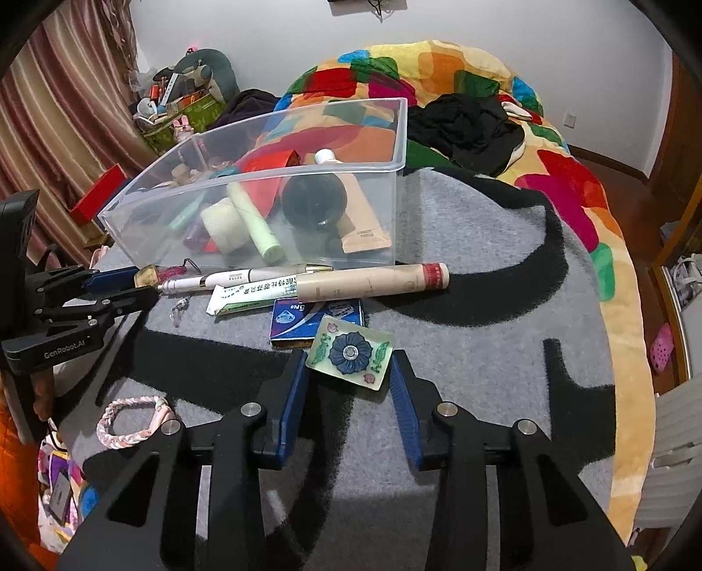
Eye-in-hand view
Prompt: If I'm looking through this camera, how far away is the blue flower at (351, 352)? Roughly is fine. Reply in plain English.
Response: Measured from the camera, the blue flower at (351, 352) is 12 centimeters away.

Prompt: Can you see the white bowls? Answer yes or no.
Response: no

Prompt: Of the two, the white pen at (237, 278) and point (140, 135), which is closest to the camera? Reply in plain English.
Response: Comparing how far the white pen at (237, 278) and point (140, 135) are from the camera, the nearer is the white pen at (237, 278).

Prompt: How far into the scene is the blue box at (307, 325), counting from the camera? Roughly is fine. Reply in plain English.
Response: From where the picture was taken, the blue box at (307, 325) is about 14 centimeters away.

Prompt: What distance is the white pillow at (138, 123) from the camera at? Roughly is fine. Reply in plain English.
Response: I can't find the white pillow in this picture.

